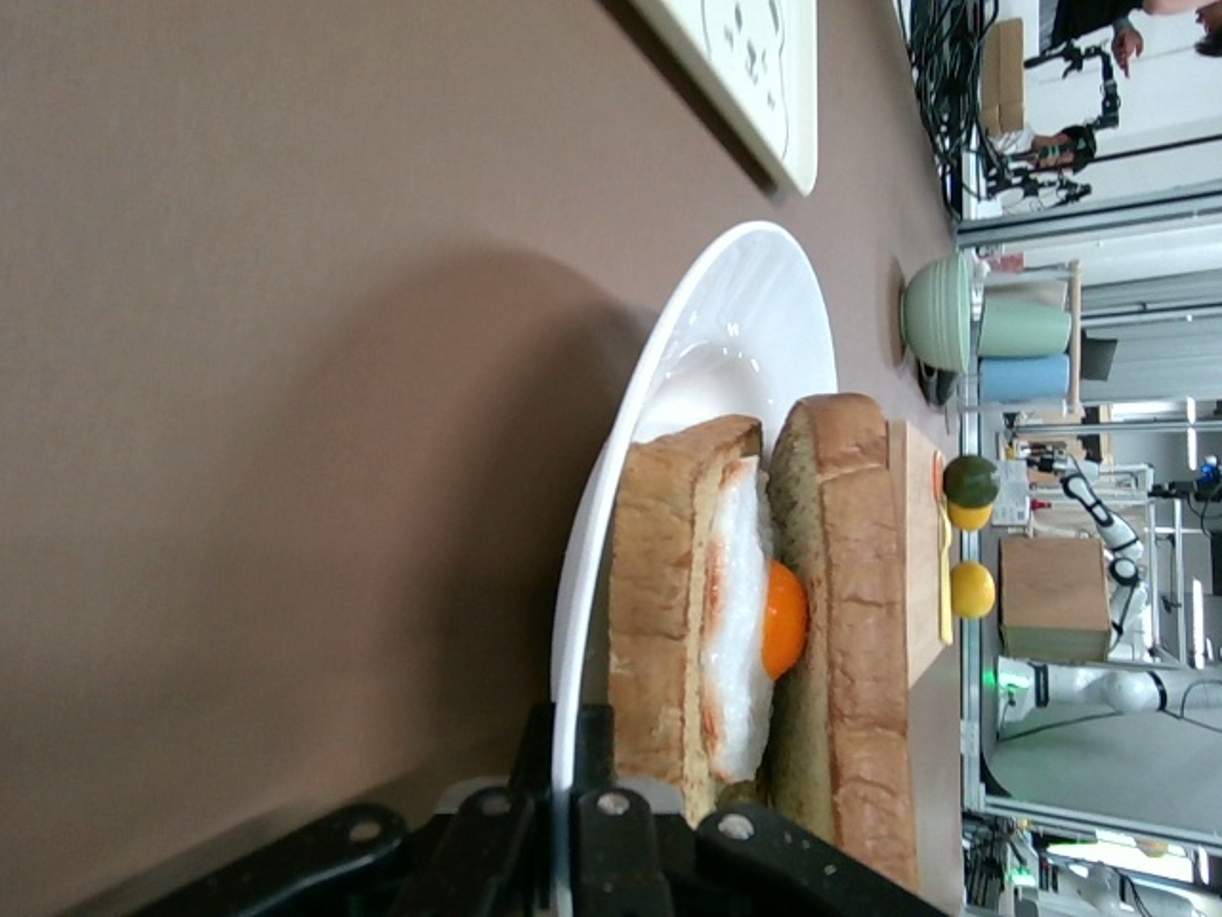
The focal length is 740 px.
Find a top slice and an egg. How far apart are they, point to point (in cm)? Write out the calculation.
Top slice: at (862, 631), depth ≈ 18.6 cm
Egg: at (781, 619), depth ≈ 19.9 cm
Difference in the image plane ≈ 1.8 cm
Depth difference = 19.9 − 18.6 = 1.3 cm
Total distance = √(difference in the image plane² + depth difference²) = √(1.8² + 1.3²) = 2.2 cm
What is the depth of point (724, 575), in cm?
18.8
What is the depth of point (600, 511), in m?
0.145
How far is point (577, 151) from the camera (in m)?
0.213
